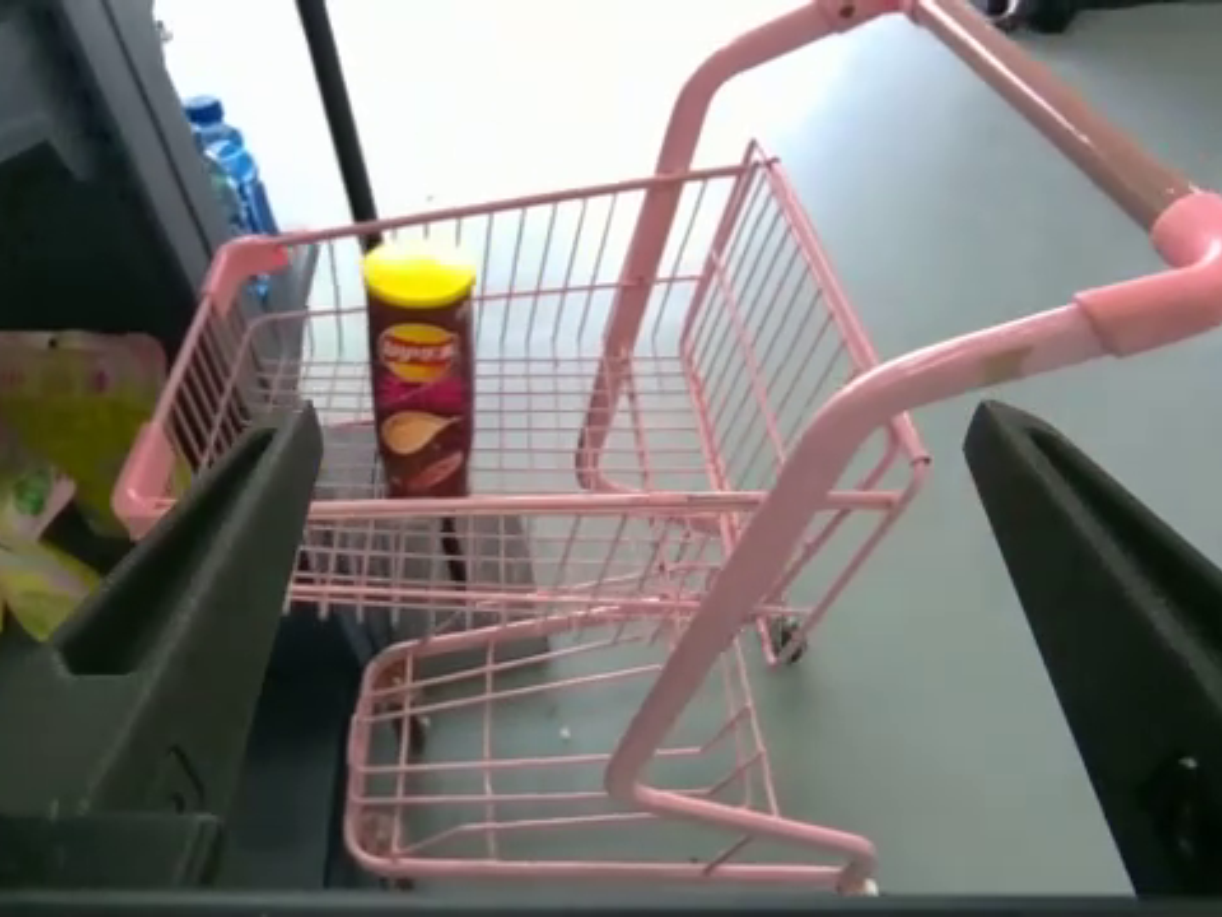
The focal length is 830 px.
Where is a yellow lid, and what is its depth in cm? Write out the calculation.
Location: (416, 268)
Edges: (365, 273), (474, 273)
Apparent size = 474 − 365 = 109 px
Actual size ≈ 6.0 cm
Distance = focal length × actual size ÷ apparent size = 830 × 6.0 ÷ 109 = 45.7 cm
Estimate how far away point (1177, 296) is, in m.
0.30
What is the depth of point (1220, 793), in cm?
7.2
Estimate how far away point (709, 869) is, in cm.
80.6
